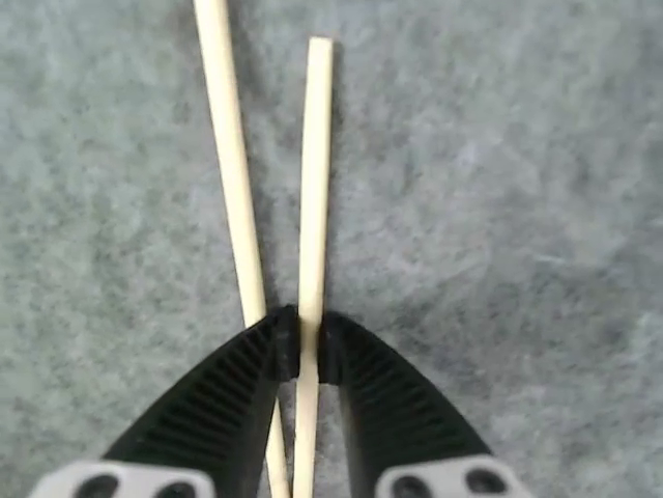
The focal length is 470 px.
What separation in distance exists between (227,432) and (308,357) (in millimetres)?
40

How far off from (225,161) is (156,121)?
0.017 m

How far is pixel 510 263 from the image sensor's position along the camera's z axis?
12.0 centimetres

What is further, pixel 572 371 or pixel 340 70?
pixel 572 371

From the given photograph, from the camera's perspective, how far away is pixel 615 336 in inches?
5.14

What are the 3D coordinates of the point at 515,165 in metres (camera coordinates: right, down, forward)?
(0.043, -0.018, 0.108)

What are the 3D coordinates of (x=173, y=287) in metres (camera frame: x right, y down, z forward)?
(-0.039, 0.011, 0.121)

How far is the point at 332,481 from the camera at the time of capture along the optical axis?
156 mm

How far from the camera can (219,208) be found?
11.2cm

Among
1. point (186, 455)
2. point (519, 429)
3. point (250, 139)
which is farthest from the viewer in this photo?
point (519, 429)

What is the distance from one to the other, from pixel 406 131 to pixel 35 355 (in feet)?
0.377

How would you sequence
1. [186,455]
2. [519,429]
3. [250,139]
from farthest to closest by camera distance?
[519,429] → [250,139] → [186,455]

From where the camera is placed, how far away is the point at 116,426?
0.140 meters

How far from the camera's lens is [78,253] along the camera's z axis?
11.6cm

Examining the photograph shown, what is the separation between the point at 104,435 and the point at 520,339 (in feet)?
0.407

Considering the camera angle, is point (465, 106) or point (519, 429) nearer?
point (465, 106)

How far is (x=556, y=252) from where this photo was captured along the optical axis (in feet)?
0.389

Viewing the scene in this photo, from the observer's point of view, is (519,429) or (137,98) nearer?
(137,98)

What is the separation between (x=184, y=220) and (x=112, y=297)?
3.0 cm

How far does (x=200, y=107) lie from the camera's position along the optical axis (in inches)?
4.03

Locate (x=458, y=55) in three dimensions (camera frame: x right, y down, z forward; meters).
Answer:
(0.027, -0.039, 0.097)

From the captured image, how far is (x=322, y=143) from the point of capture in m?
0.104

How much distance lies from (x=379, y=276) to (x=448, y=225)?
2.1cm
